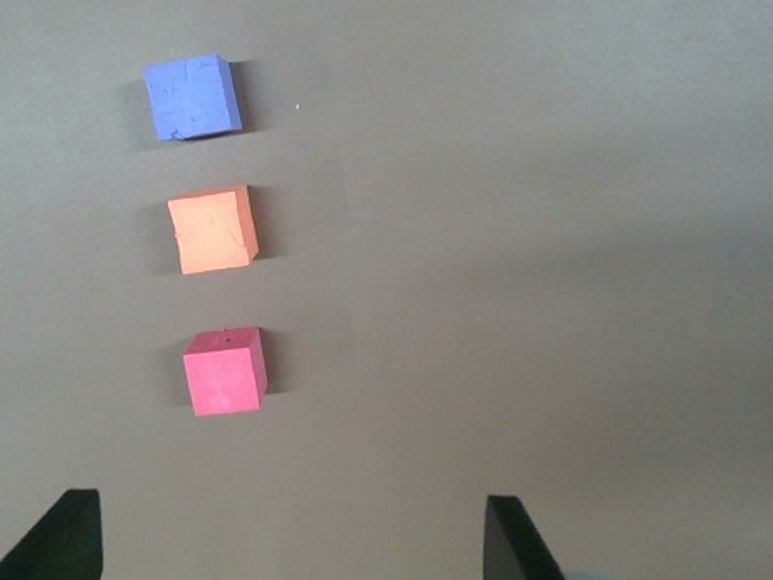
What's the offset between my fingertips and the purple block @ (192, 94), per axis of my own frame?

104 mm to the left, 183 mm up, 372 mm forward

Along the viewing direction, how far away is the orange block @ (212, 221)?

538 mm

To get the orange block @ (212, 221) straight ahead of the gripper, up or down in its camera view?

up

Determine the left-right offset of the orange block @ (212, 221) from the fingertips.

91 mm to the left

